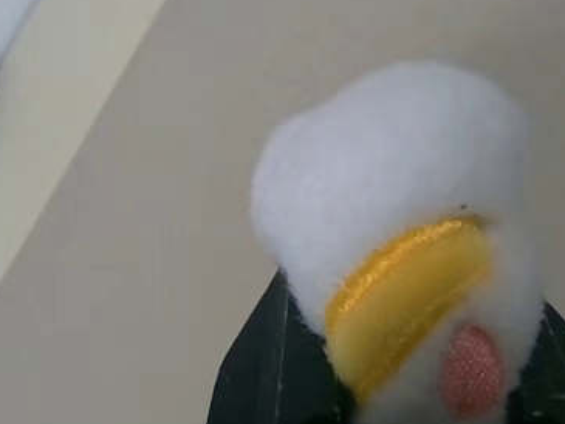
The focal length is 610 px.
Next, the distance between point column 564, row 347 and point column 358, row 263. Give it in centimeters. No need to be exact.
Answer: 3 centimeters
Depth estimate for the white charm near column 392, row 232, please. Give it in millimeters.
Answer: 61 millimeters
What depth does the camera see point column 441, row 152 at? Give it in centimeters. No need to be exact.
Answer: 6 centimeters
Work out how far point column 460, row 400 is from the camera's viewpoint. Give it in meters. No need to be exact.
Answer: 0.06 meters
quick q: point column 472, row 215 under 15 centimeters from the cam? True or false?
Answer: true
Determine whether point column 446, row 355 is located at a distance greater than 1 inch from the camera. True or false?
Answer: true
